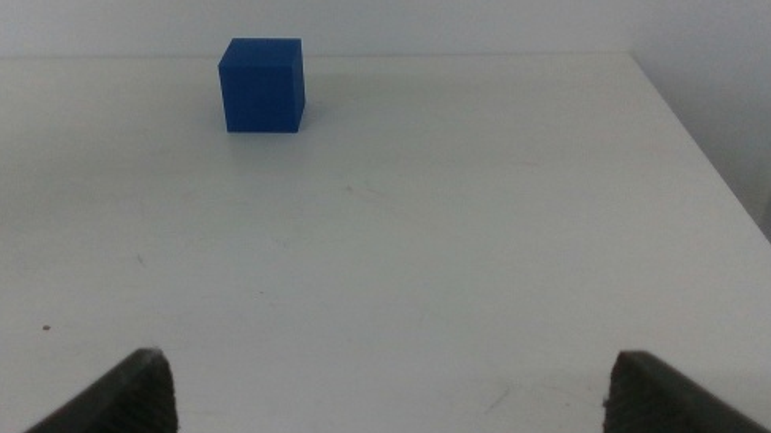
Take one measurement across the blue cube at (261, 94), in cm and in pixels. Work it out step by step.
Real size ≈ 6.8 cm
Edge pixels: (261, 38), (261, 132)
Size in the image = 132 - 38 = 94 px
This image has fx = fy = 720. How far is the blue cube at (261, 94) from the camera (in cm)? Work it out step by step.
Distance from the camera = focal length * real size / size in the image = 720 * 6.8 / 94 = 52.1 cm
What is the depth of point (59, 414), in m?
0.091
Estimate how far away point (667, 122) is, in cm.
52.3
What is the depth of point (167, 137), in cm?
51.6
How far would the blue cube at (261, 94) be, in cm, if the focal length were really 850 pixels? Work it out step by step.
Distance from the camera = focal length * real size / size in the image = 850 * 6.8 / 94 = 61.5 cm
